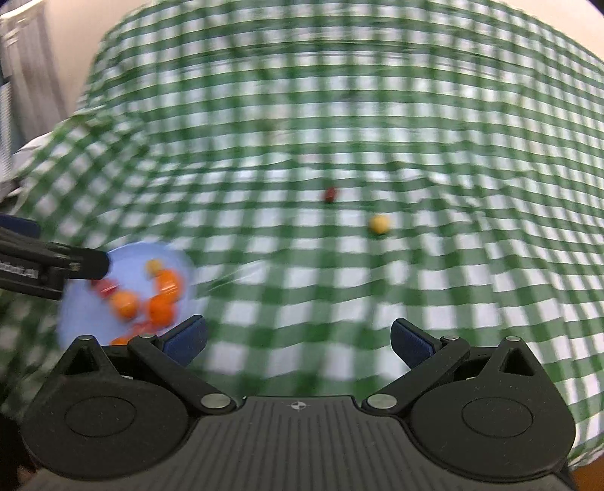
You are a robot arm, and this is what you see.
Tell me the distance from the viewpoint to point (357,288).
=> 12.1 inches.
How far away from the viewer does point (90,217) sit?
=> 15.8 inches.
Distance from point (396,335) to point (90,217)?
=> 20.3 inches.
